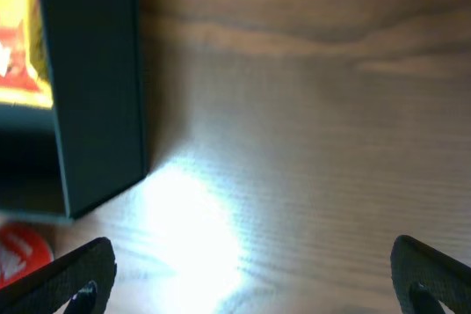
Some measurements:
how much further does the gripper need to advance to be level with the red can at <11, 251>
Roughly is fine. About 11 cm along the axis.
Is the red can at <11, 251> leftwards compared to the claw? Yes.
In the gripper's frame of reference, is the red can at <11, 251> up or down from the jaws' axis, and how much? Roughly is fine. Go 10 cm down.
